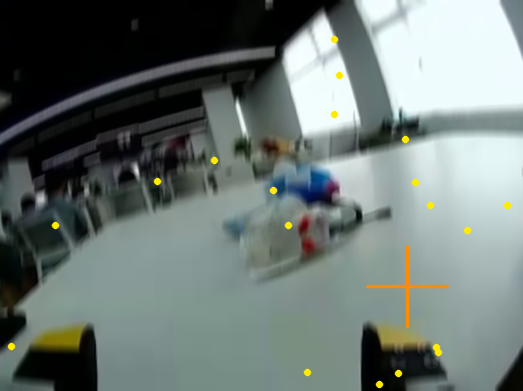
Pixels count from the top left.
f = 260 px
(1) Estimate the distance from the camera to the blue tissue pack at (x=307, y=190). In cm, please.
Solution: About 49.8 cm from the camera.
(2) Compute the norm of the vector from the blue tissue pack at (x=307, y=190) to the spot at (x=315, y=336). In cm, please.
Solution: Approximately 33.6 cm.
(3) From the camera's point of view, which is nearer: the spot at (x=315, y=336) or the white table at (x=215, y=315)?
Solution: The closer one is the spot at (x=315, y=336).
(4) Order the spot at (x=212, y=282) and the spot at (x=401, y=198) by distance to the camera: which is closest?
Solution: Pretty sure it's the spot at (x=212, y=282).
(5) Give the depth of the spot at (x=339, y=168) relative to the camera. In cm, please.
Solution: About 102.5 cm.
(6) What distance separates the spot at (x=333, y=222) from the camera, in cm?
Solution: Depth: 36.1 cm.
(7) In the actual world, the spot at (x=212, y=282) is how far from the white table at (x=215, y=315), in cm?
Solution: Roughly 8.0 cm in a straight line.
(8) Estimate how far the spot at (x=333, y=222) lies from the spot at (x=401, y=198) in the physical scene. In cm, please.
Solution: Roughly 22.1 cm in a straight line.
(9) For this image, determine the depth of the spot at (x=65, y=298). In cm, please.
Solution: 34.0 cm.
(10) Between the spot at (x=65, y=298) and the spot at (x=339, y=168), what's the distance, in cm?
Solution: They're about 99.8 cm apart.
